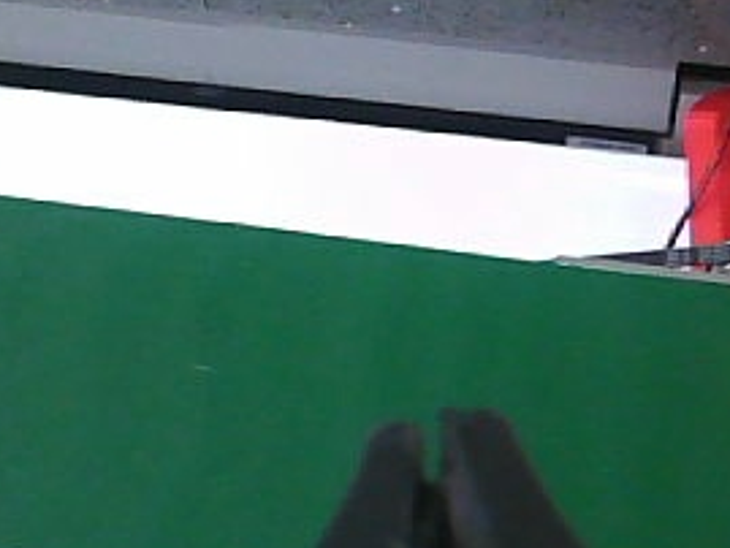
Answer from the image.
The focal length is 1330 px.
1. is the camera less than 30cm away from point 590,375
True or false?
False
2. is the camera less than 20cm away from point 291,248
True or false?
False
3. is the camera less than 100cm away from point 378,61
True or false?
True
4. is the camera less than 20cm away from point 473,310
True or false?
False
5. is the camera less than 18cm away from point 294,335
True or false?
False
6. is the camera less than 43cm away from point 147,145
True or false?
False
